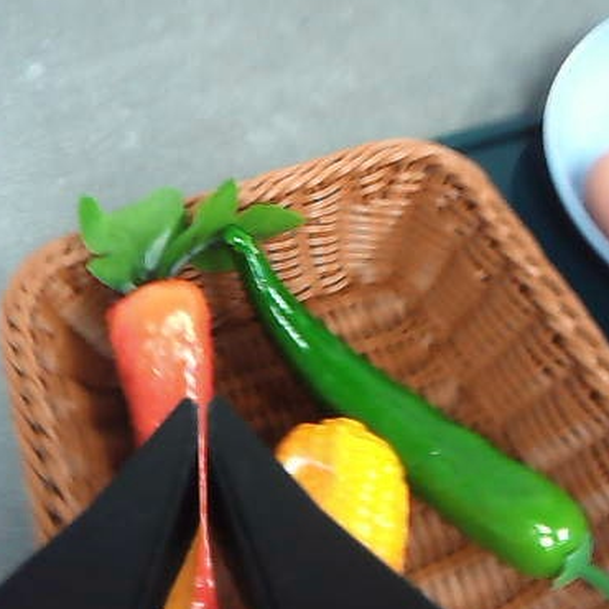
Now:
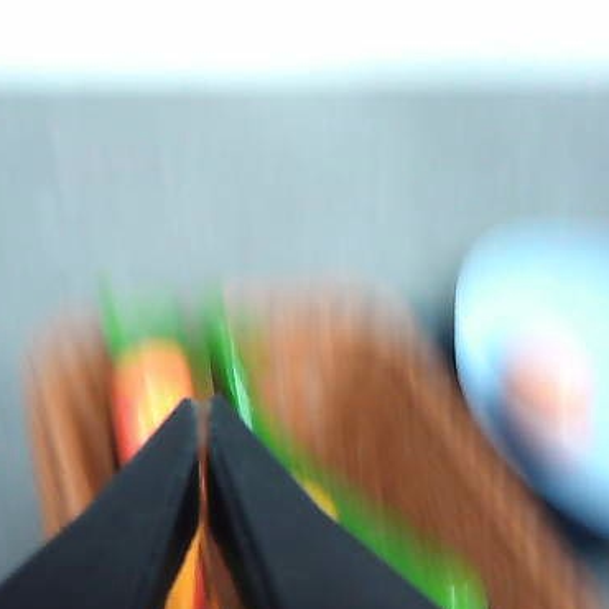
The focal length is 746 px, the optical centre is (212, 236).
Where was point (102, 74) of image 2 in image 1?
out of view
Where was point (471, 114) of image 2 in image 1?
out of view
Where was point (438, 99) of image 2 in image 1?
out of view
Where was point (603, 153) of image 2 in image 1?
out of view
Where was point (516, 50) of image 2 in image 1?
out of view
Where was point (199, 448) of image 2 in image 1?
on the gripper
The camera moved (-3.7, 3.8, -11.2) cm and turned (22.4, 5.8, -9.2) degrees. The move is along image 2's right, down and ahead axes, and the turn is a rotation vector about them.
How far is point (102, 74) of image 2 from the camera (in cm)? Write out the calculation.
In image 1: out of view, so can't triangulate
Depth by eye: about 77.3 cm
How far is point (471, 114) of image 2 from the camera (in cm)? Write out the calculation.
In image 1: out of view, so can't triangulate
Depth by eye: about 85.7 cm
